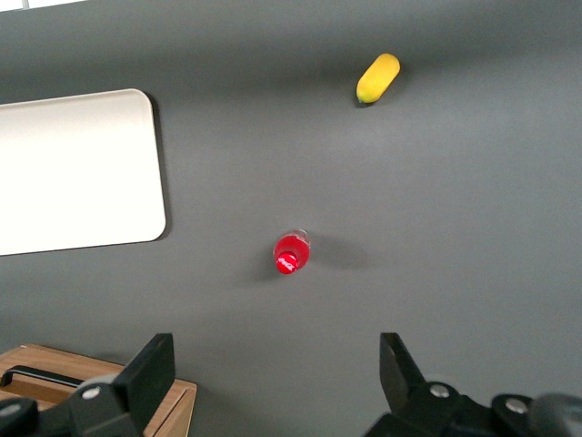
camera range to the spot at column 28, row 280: 63.5 cm
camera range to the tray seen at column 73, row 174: 61.9 cm
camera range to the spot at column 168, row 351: 14.0 cm
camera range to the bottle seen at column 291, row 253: 46.3 cm
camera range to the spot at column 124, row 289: 63.0 cm
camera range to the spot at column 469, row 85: 58.6 cm
